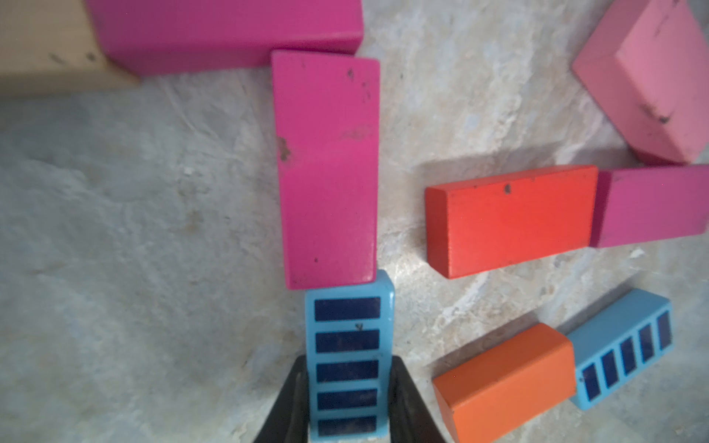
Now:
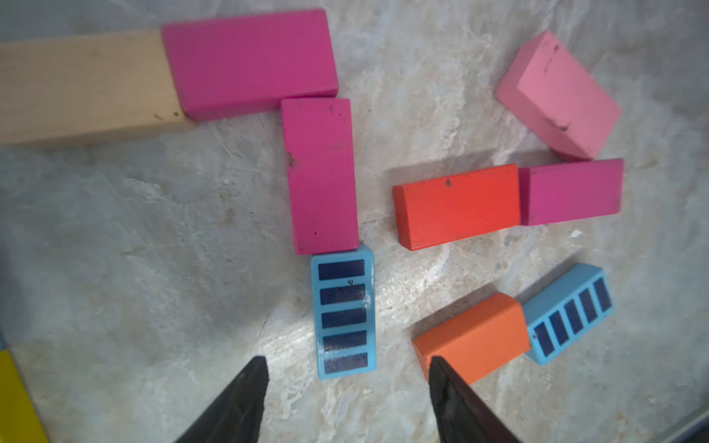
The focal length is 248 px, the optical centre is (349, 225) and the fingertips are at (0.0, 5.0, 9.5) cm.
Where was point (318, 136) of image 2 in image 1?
[328, 111]
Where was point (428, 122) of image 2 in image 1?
[480, 99]
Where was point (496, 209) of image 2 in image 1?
[563, 226]
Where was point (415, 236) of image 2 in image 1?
[455, 259]
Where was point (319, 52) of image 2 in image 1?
out of view
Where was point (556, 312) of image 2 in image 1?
[610, 351]
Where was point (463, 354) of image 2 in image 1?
[497, 404]
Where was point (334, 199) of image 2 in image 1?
[346, 208]
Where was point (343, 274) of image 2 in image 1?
[350, 315]
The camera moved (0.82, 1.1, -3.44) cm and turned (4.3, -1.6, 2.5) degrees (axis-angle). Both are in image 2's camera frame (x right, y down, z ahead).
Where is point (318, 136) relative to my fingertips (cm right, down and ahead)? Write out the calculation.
Match in image 1: (328, 111)
Lens distortion: small
Corrected for the turn = (328, 111) rotated by (-4.3, 1.6, -2.5) degrees = (331, 134)
Parallax in x = 331 - 318 = 13 px
Pixels from centre = 331 - 349 = -18 px
Depth = (focal length * move right - pixels from centre * move ahead) / parallax = (248 * 0.82 - (-18) * (-3.44)) / 13 = (203.36 - 61.92) / 13 = 141.44 / 13 = 10.9 cm
Right of the camera ~ -1.3 cm
Down from the camera ~ -3.7 cm
From the fingertips = (right, down, depth) - fingertips = (-1.3, -3.7, 10.9) - (0.0, 5.0, 9.5) = (-1.3, -8.7, 1.4) cm
Between the fingers? no
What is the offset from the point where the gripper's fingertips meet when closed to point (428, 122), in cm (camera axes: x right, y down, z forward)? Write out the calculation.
Match in image 1: (480, 99)
Lens distortion: small
Corrected for the turn = (480, 99) rotated by (-4.3, 1.6, -2.5) degrees = (479, 114)
Parallax in x = 479 - 428 = 51 px
Pixels from centre = 479 - 349 = 130 px
Depth = (focal length * move right - pixels from centre * move ahead) / parallax = (248 * 0.82 - 130 * (-3.44)) / 51 = (203.36 - (-447.2)) / 51 = 650.56 / 51 = 12.8 cm
Right of the camera ~ 4.1 cm
Down from the camera ~ -5.0 cm
From the fingertips = (right, down, depth) - fingertips = (4.1, -5.0, 12.8) - (0.0, 5.0, 9.5) = (4.1, -10.0, 3.3) cm
Between the fingers? no
